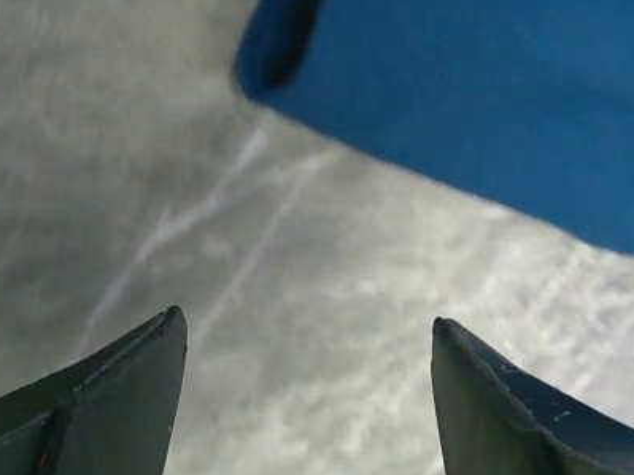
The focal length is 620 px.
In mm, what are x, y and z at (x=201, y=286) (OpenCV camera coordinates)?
(-30, 13, 163)

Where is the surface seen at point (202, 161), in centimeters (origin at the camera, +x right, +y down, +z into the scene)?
(-2.6, -1.8, 14.6)

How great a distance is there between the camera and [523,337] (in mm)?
280

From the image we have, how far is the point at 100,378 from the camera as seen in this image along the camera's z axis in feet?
0.331

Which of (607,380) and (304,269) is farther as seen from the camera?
(607,380)

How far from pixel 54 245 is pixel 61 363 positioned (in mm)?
32

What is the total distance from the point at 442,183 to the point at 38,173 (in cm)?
11.4

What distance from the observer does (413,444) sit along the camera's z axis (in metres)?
0.270

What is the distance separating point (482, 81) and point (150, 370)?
0.379ft

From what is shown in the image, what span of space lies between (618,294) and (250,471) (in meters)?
0.215

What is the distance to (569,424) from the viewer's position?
0.082 metres

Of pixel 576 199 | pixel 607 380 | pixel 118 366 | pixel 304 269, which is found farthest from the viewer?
pixel 607 380

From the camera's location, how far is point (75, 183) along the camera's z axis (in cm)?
13.1

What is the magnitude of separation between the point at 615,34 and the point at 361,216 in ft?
0.318

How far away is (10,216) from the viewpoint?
0.127 m

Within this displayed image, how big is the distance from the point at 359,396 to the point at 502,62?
12.6cm

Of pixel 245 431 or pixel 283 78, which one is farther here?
pixel 245 431

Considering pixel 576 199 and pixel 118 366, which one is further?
pixel 576 199

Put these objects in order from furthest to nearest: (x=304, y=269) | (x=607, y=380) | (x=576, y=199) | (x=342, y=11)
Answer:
(x=607, y=380)
(x=576, y=199)
(x=304, y=269)
(x=342, y=11)

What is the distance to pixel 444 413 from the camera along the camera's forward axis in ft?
0.435

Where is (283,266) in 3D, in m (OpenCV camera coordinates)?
(-0.009, 0.008, 0.176)

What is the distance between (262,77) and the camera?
13.5 cm

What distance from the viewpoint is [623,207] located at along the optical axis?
0.255 meters
